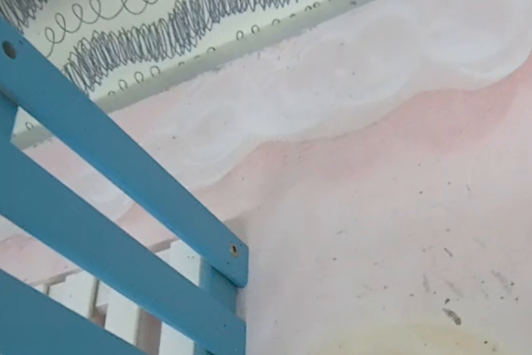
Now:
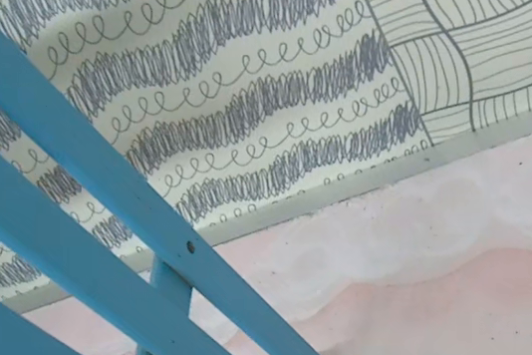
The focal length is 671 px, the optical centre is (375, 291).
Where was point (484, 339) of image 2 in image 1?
[412, 193]
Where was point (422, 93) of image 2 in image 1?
out of view
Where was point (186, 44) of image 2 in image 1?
out of view
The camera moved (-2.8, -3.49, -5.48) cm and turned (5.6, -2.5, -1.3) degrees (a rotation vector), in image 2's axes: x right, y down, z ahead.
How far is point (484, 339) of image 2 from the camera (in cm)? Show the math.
In image 1: (412, 193)
Lens distortion: small, but non-square pixels can throw off triangulation
Depth ≈ 36.1 cm
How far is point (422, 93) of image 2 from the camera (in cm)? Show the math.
In image 1: out of view, so can't triangulate
Depth ≈ 43.7 cm
